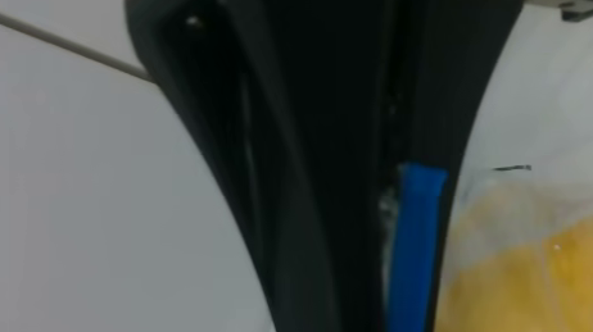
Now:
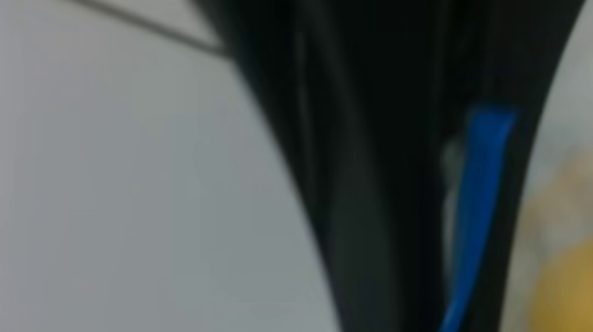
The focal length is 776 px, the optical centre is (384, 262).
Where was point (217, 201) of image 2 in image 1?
[129, 225]
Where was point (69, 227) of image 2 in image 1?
out of view
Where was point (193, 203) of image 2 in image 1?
[104, 227]
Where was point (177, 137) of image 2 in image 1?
[88, 161]
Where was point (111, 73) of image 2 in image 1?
[18, 96]
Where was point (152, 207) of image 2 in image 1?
[62, 231]
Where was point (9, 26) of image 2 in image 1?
out of view
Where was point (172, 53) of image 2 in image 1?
[82, 76]
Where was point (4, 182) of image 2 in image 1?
out of view
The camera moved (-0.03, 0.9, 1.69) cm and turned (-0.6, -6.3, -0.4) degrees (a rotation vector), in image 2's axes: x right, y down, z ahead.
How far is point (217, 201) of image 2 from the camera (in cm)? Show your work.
Match in image 1: (129, 225)
Lens distortion: small
With the camera's turn undone = (129, 225) rotated by (0.6, 6.3, 0.4) degrees = (221, 217)
Disparity in y = 217 − 201 = 16 px
Pixels from centre = 217 − 262 = -45 px
Depth = (focal length × move down − pixels from centre × move ahead) ÷ disparity = (776 × 0.9 − (-45) × 1.69) ÷ 16 = (698.4 − (-76.05)) ÷ 16 = 774.45 ÷ 16 = 48.4 cm
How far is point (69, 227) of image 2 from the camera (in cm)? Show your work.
Match in image 1: out of view, so can't triangulate
Depth ≈ 45.0 cm
